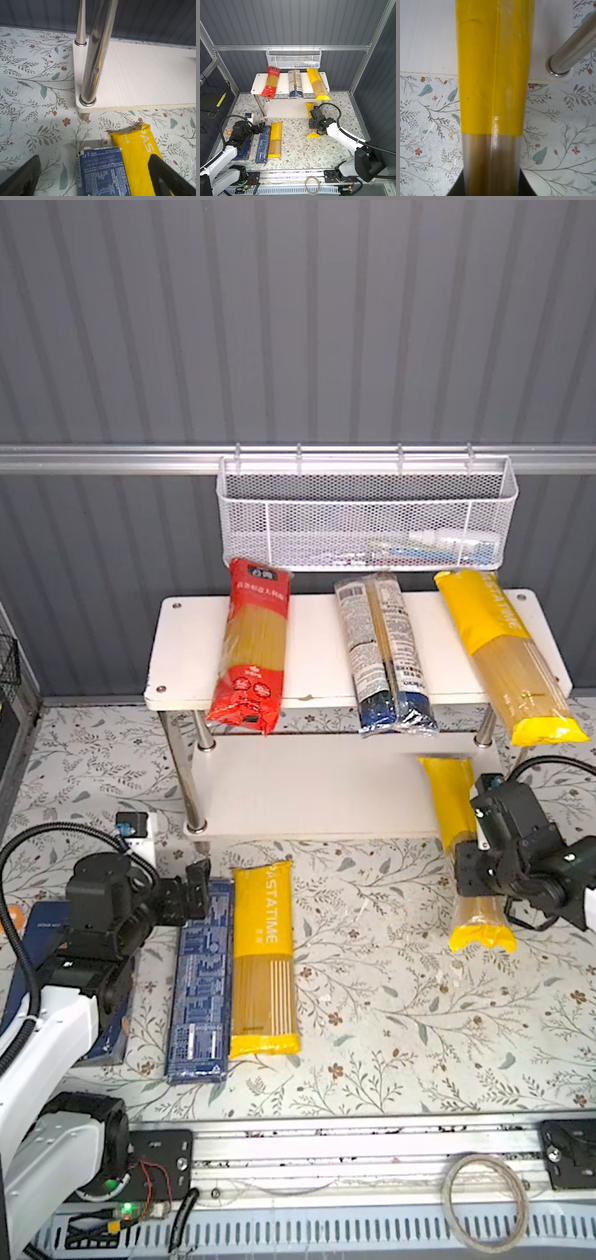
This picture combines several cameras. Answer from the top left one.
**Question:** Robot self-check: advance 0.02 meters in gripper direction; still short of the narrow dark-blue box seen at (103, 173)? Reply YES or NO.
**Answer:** YES

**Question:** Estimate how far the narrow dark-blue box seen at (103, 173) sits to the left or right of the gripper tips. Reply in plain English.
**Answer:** The side offset from the fingertips to the narrow dark-blue box seen at (103, 173) works out to 0.015 meters to the right.

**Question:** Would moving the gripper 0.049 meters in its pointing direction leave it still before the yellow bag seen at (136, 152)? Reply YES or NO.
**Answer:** YES

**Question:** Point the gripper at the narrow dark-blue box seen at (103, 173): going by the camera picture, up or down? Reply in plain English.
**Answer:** To line up on the narrow dark-blue box seen at (103, 173), the camera view shows the gripper should go down.

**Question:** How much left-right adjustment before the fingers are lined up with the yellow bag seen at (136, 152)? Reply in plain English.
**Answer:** The sideways correction needed to align the end effector with the yellow bag seen at (136, 152) is 0.075 meters to the right.

